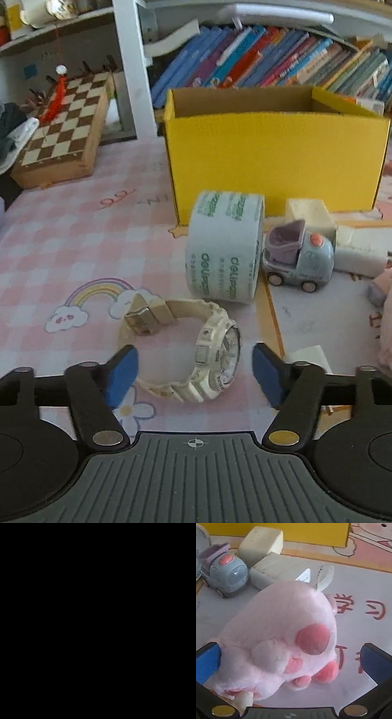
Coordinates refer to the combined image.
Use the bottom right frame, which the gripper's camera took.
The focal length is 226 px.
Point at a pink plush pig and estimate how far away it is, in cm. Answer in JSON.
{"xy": [284, 632], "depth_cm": 13.6}
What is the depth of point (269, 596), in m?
0.153
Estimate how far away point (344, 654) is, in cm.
19.6
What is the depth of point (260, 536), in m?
0.272
